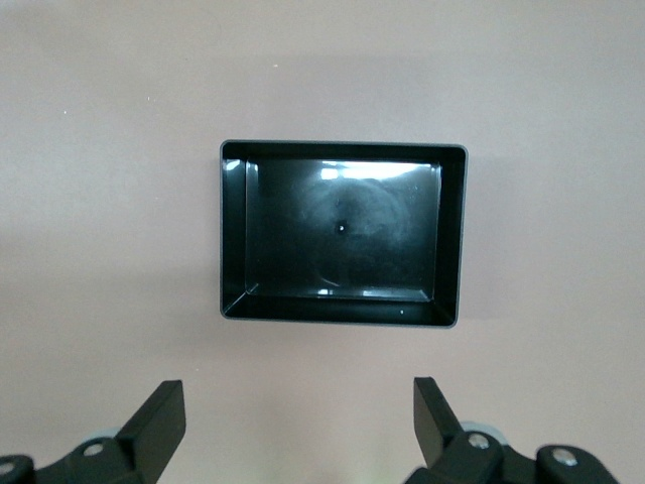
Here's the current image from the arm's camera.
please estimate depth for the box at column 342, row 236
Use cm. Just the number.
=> 60.4
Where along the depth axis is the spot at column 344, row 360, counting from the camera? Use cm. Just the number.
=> 63.7
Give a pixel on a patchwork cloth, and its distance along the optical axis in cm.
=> not in the image
